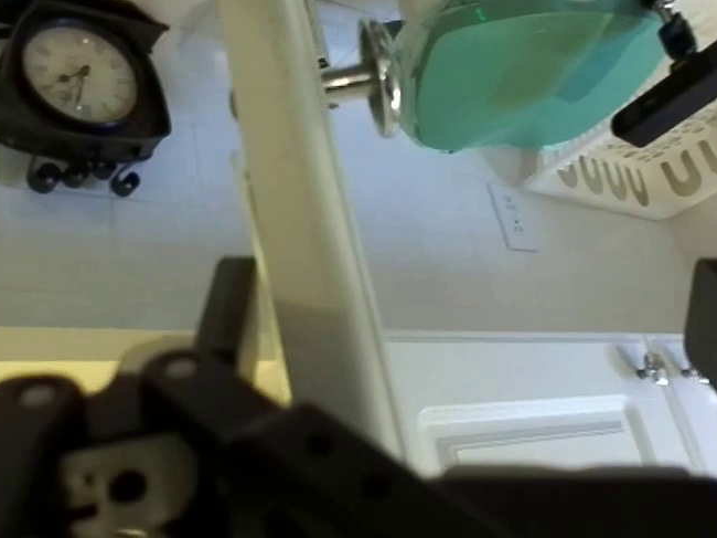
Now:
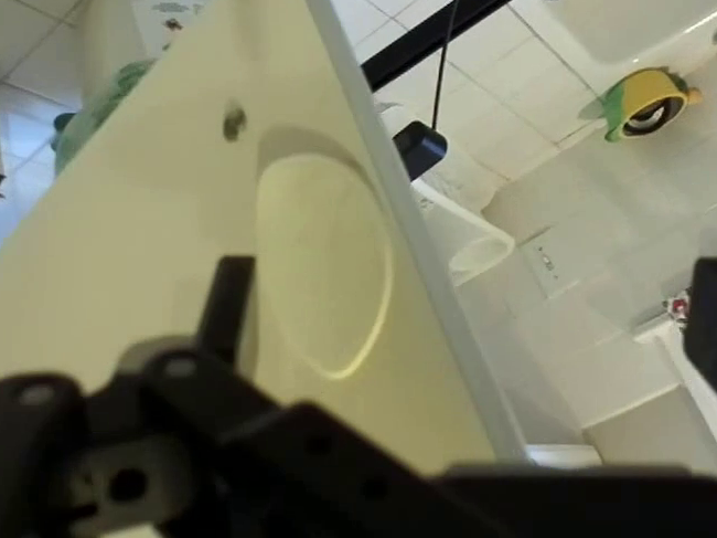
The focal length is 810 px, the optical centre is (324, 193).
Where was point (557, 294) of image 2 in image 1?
out of view
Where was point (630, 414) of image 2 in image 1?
out of view
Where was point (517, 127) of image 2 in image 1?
out of view
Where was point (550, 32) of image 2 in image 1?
out of view
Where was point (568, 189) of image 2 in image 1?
out of view
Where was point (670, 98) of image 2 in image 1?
out of view
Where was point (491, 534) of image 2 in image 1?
on the gripper
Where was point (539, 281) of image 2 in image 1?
out of view
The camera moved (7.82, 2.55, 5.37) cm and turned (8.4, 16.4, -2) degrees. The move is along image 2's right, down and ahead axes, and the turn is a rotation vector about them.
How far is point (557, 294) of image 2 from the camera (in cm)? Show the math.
Same point in image 1: out of view, so can't triangulate
Depth by eye ≈ 140.2 cm
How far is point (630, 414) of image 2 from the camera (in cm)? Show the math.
Same point in image 1: out of view, so can't triangulate
Depth by eye ≈ 127.9 cm
